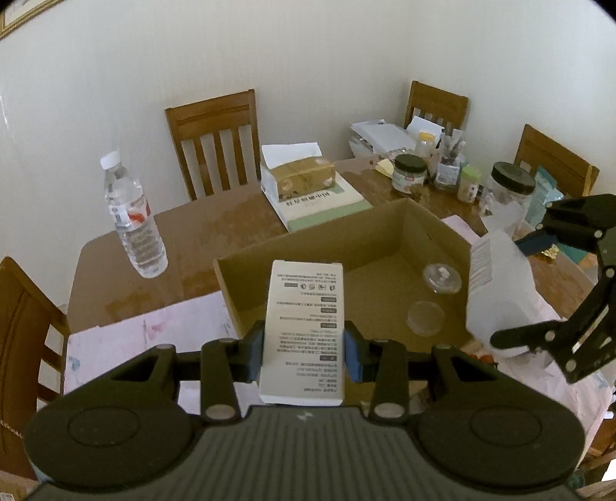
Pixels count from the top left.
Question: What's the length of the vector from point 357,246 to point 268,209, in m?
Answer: 0.24 m

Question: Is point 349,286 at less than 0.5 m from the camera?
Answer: yes

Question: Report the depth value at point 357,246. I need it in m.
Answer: 0.41 m

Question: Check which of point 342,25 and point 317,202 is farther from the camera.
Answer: point 342,25

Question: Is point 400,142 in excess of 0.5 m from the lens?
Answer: yes

